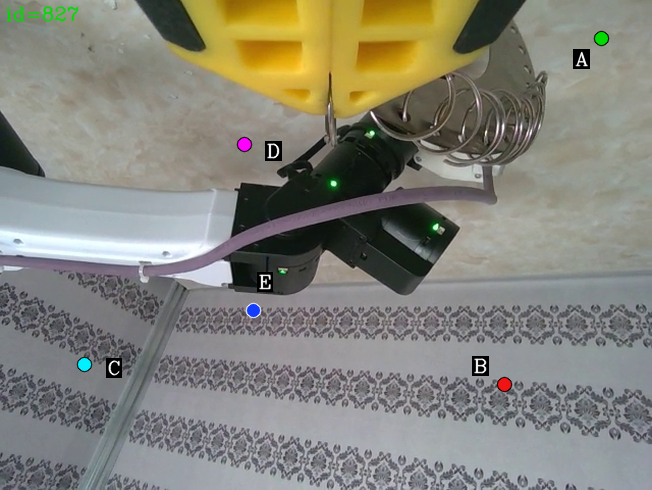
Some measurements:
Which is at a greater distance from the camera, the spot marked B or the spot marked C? The spot marked C.
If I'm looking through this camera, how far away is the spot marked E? 97.1cm.
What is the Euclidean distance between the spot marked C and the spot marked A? 104.8cm.
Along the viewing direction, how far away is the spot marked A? 35.1cm.
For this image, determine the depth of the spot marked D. 55.7cm.
